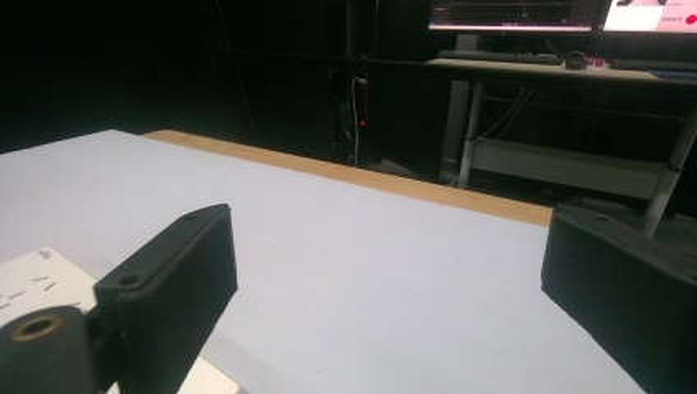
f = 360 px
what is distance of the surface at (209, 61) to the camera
about 1423 mm
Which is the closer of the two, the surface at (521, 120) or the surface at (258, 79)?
the surface at (258, 79)
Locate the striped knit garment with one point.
I can't find the striped knit garment in this picture.
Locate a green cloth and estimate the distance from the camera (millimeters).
I can't answer that: there isn't a green cloth in the photo.
